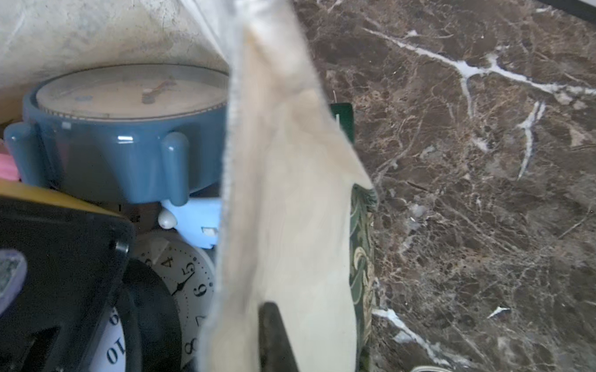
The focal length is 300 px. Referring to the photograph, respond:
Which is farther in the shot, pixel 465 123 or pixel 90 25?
pixel 465 123

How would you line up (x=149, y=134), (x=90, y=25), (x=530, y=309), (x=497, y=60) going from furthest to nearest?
(x=497, y=60), (x=530, y=309), (x=90, y=25), (x=149, y=134)

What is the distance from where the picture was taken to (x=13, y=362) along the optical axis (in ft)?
0.28

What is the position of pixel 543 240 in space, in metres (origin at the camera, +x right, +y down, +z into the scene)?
(0.198, 0.039, 0.282)

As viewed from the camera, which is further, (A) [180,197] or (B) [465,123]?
(B) [465,123]

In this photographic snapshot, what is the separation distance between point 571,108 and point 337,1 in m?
0.23

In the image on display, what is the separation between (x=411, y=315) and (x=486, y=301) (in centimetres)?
6.1

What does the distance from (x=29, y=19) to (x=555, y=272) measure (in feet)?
1.29

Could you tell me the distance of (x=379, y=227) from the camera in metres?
0.27

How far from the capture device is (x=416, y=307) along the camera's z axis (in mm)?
268

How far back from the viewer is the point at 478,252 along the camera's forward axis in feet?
0.91

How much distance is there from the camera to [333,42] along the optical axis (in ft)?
0.94

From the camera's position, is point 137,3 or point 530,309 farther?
point 530,309

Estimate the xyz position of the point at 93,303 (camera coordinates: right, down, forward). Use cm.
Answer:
(-8.0, 4.2, 10.9)

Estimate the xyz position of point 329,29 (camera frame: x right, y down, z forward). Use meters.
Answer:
(0.030, -0.146, 0.288)

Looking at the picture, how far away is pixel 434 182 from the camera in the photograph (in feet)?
0.92

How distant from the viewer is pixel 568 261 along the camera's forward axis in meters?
0.28

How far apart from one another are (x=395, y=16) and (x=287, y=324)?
28.2 centimetres

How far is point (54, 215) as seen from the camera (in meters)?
0.09

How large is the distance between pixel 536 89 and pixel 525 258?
14.1 cm

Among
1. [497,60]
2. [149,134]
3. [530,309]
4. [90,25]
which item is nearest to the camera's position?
[149,134]

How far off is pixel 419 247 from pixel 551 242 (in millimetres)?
105

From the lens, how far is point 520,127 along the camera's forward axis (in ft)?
0.95
